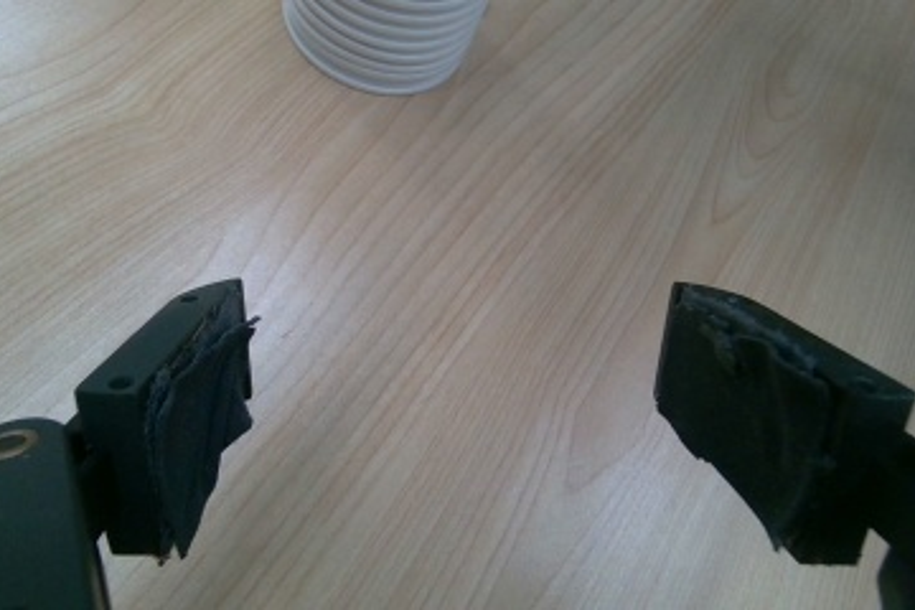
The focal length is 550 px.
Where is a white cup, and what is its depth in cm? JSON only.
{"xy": [390, 44], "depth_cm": 18.1}
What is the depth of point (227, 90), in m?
0.19
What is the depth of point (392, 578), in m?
0.14
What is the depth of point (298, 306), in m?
0.17
